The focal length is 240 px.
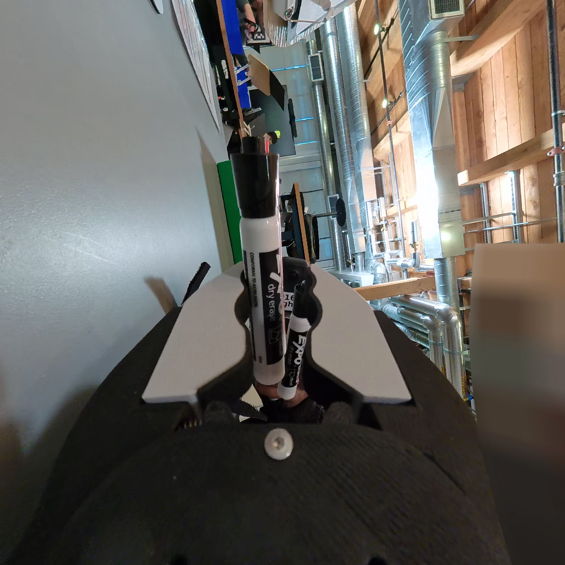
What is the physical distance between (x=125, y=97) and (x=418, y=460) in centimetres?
23.3

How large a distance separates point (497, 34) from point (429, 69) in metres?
0.619

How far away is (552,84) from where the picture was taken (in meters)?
1.614

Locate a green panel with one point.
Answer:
[227, 214]

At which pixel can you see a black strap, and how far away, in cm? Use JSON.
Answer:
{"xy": [198, 275], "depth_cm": 18.2}

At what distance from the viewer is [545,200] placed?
2257mm

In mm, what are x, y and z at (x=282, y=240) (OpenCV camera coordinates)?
(1, -346, 1958)

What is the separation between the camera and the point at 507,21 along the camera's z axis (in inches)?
82.47

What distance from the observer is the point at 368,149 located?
15.047ft

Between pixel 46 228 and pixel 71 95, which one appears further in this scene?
pixel 71 95

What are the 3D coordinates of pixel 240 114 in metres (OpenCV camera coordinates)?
(-0.451, -1.794, 2.529)

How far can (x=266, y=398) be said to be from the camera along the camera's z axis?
0.318m

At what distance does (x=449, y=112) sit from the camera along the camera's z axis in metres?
2.387

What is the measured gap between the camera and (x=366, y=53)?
4.503 m

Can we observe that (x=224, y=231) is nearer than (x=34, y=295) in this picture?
No

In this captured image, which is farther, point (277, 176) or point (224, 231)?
point (224, 231)

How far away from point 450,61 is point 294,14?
3.591 meters

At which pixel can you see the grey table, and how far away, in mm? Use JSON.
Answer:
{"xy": [91, 183], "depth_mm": 112}

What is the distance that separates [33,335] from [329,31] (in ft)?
23.522

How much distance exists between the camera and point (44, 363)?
76mm
